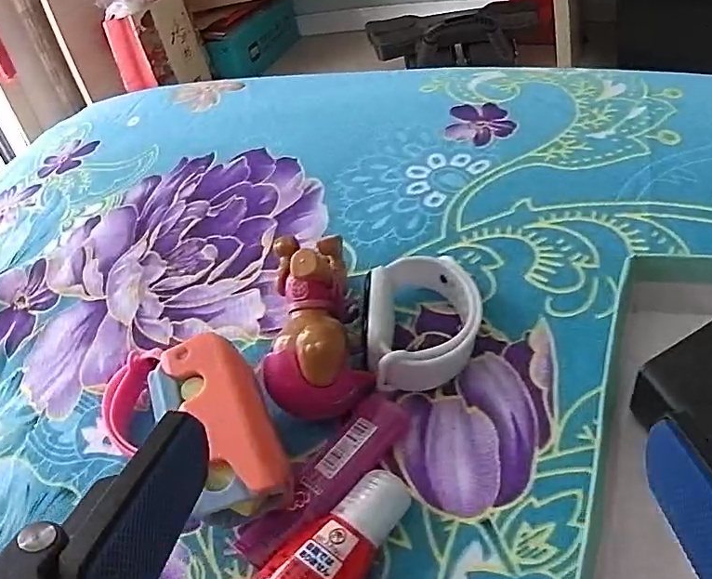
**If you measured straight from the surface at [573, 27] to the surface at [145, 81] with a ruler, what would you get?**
104.3 cm

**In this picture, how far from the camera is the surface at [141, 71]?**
130.7 cm

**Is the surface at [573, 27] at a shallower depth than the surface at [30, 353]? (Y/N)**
N

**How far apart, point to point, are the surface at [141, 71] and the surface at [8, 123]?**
45.3 cm

